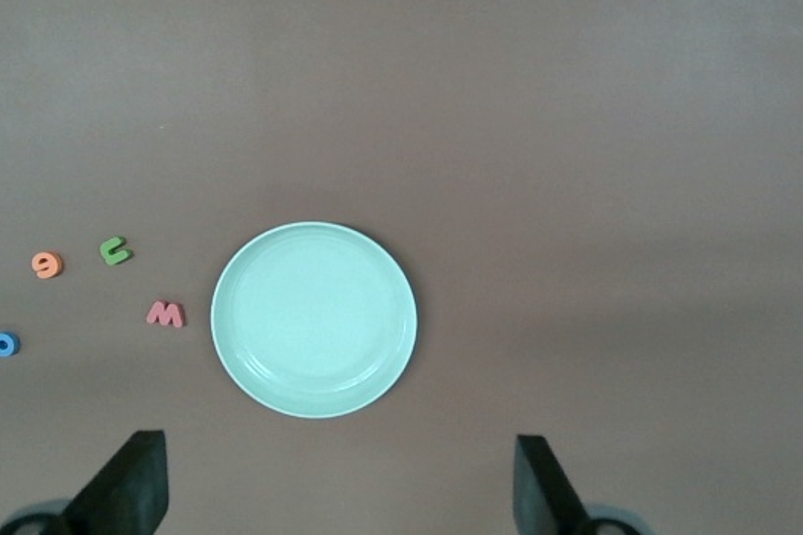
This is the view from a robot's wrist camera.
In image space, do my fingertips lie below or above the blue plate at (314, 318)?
below
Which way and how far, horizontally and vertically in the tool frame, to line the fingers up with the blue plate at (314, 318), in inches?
2.2 inches to the left and 2.9 inches down
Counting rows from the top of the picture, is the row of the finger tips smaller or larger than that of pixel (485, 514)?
smaller
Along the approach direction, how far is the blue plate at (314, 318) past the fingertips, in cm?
42.1 centimetres
